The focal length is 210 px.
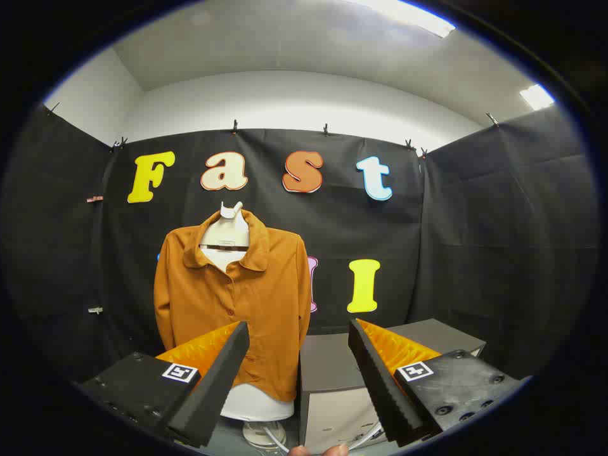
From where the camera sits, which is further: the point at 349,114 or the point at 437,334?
the point at 349,114

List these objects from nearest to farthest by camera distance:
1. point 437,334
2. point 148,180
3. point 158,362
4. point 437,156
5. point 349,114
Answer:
point 158,362
point 437,334
point 148,180
point 437,156
point 349,114

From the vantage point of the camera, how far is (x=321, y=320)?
918 millimetres

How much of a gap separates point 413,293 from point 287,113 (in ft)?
4.612

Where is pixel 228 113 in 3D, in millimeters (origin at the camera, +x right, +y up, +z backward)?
(-455, 812, -1025)

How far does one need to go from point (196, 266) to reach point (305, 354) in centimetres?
39.8

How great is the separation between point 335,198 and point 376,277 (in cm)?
50.3

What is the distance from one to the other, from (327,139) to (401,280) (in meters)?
0.967

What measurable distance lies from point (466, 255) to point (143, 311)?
1651mm

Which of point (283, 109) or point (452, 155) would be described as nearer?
point (452, 155)

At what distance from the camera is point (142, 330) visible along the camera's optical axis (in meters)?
0.698

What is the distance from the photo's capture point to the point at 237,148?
37.75 inches

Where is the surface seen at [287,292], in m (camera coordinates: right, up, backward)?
(-0.041, -0.181, -0.488)

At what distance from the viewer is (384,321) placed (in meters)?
0.961

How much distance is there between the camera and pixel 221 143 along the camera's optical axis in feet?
3.114

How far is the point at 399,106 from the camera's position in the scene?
120.5cm

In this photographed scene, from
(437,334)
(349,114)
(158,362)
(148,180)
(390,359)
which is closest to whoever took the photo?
(158,362)

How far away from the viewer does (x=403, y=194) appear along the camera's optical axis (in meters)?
1.043

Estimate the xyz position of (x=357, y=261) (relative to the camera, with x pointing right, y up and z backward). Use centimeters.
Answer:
(26.3, -18.6, -97.6)

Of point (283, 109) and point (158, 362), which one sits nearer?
point (158, 362)

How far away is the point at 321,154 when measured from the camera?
1.020m

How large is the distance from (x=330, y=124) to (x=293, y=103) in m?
0.295

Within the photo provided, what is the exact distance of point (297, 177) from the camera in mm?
982
